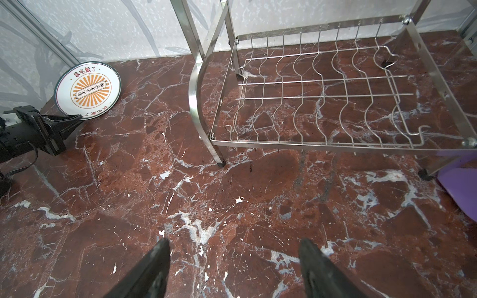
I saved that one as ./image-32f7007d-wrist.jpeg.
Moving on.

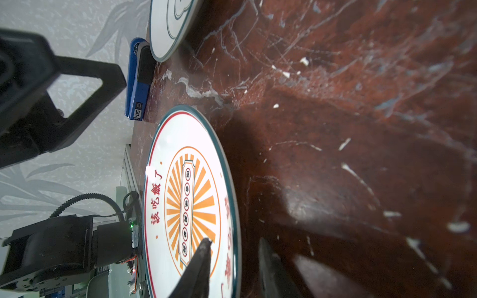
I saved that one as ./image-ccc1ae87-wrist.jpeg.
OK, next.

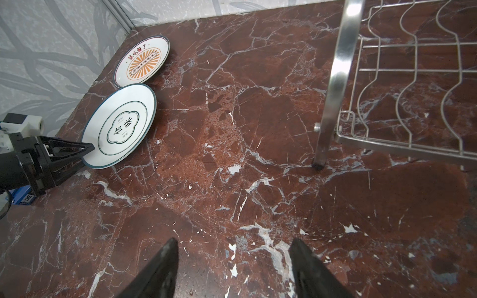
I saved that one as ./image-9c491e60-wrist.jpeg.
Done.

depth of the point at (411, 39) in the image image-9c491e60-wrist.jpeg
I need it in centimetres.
~25.3 cm
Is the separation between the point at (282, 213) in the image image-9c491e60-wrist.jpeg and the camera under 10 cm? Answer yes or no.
No
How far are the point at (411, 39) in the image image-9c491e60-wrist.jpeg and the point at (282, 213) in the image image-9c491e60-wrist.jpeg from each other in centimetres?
~31.3 cm
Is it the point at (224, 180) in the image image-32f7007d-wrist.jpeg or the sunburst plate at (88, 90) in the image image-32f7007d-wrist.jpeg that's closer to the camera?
The point at (224, 180) in the image image-32f7007d-wrist.jpeg
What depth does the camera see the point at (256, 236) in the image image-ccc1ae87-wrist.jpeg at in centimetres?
~10.7 cm
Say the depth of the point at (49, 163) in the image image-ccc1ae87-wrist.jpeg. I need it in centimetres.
~45.5 cm
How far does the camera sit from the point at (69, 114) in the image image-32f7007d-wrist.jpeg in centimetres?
~46.8 cm
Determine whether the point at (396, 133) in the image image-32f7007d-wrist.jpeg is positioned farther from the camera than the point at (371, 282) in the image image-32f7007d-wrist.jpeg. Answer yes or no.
Yes
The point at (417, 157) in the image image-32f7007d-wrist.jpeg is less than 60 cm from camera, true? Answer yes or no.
Yes
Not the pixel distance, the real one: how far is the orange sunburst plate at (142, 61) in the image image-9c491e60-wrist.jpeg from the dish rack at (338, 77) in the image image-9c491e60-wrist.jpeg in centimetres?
~51.9 cm
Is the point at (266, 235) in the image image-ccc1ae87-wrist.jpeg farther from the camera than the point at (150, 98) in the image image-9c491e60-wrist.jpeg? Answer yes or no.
No
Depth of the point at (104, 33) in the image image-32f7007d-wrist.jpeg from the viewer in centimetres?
~55.9 cm
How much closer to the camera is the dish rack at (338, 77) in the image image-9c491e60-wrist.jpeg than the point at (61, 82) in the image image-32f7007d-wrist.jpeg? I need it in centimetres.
38.2 cm
